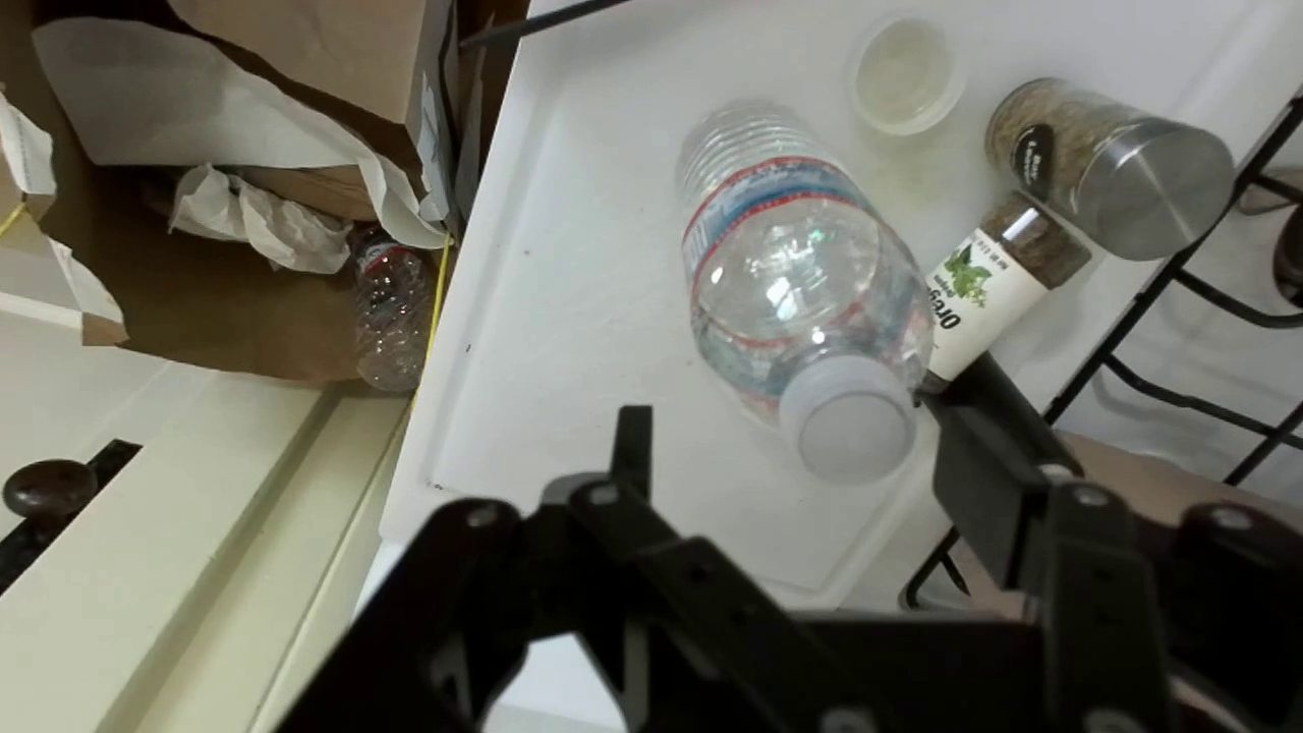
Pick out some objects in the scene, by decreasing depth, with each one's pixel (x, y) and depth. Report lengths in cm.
clear plastic water bottle: [394, 291]; 58.8 cm
dark round drawer knob: [57, 490]; 57.3 cm
brown paper bag: [179, 296]; 53.6 cm
crumpled white paper: [210, 203]; 49.9 cm
crumpled white paper: [131, 93]; 48.6 cm
oregano spice jar: [1017, 254]; 30.9 cm
small clear plastic cup: [905, 75]; 30.1 cm
glass spice jar: [1141, 184]; 24.2 cm
clear plastic water bottle: [803, 300]; 18.0 cm

